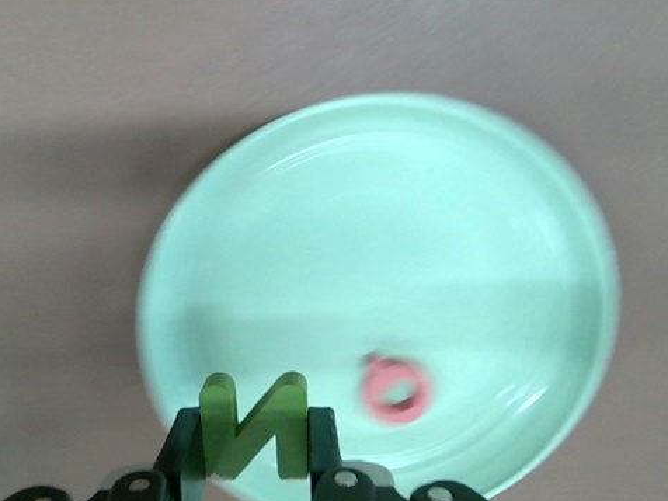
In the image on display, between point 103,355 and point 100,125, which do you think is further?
point 103,355

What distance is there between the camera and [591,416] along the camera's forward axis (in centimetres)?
28.0

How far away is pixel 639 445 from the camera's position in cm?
28.7

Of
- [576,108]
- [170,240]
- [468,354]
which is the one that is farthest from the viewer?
[468,354]

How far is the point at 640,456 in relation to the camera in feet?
0.949

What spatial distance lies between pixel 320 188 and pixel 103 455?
0.173 metres

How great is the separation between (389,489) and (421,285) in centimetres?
13.4

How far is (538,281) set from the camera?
25.1 centimetres

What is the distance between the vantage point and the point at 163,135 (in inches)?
8.84

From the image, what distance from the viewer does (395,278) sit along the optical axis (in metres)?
0.248

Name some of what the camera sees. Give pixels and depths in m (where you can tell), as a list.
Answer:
- pink ring-shaped letter (396, 392)
- pale green round plate (455, 181): 0.236 m

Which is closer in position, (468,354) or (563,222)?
(563,222)

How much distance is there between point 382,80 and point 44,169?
14.9 cm

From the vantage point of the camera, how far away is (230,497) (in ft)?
0.911

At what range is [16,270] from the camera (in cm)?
23.5

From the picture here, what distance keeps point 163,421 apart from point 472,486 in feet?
0.494

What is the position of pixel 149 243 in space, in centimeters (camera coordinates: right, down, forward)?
(-8.2, -0.3, 23.7)

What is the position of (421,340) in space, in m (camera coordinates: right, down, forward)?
(0.040, 0.042, 0.258)
